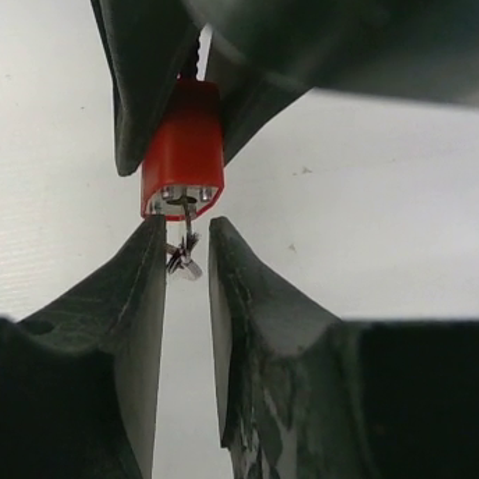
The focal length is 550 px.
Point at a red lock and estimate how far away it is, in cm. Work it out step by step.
Position in the image: (183, 162)
Endpoints: (181, 219), (186, 80)
Size in the image = √((186 − 181)² + (219 − 80)²) = 139 px
Real size ≈ 3.8 cm
Depth = focal length × real size / size in the image = 550 × 3.8 / 139 = 15.0 cm
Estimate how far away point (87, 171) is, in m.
0.36
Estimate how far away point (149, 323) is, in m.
0.08
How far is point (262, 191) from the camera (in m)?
0.39
